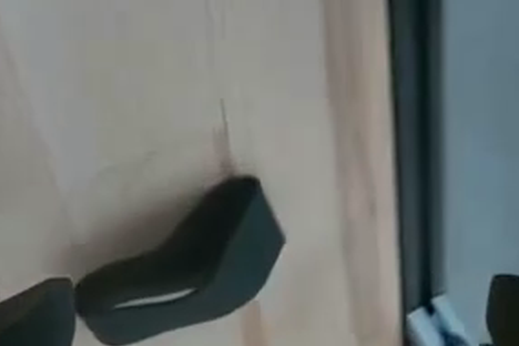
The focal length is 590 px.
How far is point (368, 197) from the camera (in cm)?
19.2
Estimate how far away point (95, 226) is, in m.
0.145
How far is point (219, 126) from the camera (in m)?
0.153
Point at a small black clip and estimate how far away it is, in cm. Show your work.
Pixel: (183, 261)
Endpoints: (97, 336), (274, 214)
Apparent size = sqrt((274 - 97)^2 + (336 - 214)^2) = 215 px
Actual size: about 5.6 cm
Distance from the camera = focal length * actual size / apparent size = 590 * 5.6 / 215 = 15.4 cm
